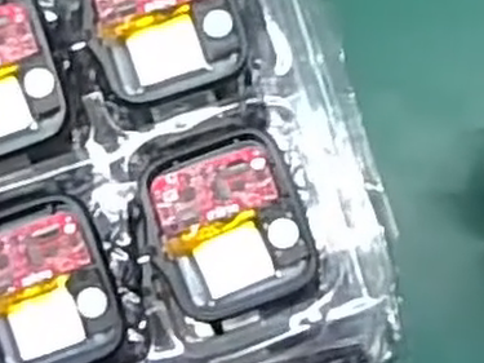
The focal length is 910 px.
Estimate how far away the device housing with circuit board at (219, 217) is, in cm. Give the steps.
Edge pixels: (199, 151), (256, 310)
Physical size ≈ 4.2 cm
Size in pixels = √((256 - 199)² + (310 - 151)²) = 169 px
Distance from the camera = focal length × physical size / size in pixels = 910 × 4.2 / 169 = 22.6 cm
